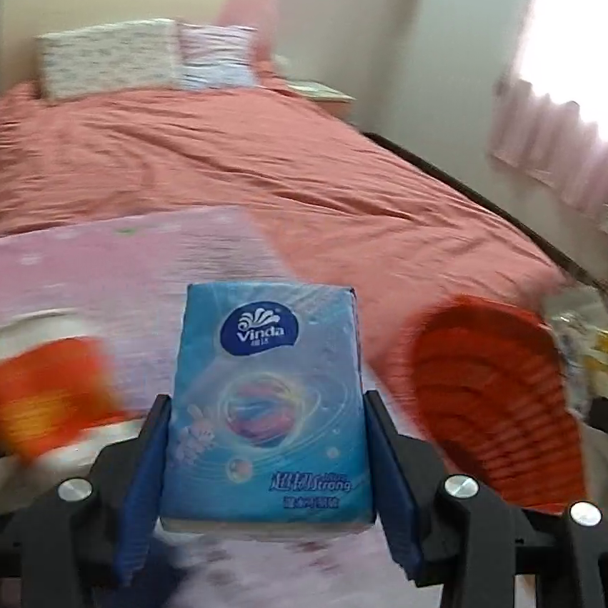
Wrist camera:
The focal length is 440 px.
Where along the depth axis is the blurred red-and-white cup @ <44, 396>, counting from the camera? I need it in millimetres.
around 189 mm

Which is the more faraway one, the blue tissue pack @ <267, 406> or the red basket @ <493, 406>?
the red basket

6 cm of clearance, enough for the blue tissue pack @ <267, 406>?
yes

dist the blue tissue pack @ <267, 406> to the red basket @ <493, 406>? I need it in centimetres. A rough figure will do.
around 50 cm

